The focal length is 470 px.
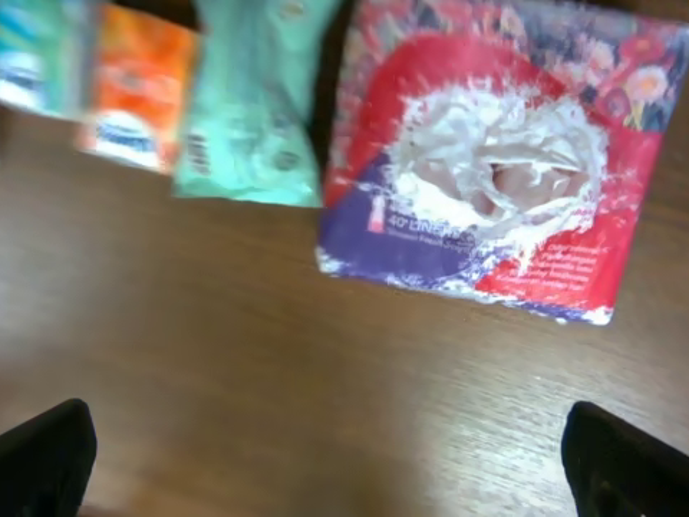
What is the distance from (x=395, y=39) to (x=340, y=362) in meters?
0.181

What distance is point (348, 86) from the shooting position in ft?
0.638

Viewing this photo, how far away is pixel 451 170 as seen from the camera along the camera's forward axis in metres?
0.185

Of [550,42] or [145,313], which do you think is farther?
[145,313]

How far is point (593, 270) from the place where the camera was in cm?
19.7

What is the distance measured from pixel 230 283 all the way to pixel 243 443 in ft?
0.364

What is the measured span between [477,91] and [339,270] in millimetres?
95

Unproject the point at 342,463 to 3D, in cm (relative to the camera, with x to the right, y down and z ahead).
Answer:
(-0.2, 13.2, 30.1)

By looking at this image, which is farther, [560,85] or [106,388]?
[106,388]

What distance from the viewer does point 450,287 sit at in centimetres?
20.6

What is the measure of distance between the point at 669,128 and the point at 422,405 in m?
0.195

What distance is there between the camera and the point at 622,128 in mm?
181

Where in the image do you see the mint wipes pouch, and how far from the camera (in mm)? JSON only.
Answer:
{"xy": [254, 108], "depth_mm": 209}

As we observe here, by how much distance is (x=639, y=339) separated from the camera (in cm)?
25.9

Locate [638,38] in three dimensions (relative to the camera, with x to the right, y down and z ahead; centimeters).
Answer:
(10.7, -8.1, 17.5)

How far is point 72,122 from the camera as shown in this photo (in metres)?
0.263

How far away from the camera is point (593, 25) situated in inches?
6.93

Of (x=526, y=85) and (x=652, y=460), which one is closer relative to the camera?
(x=652, y=460)
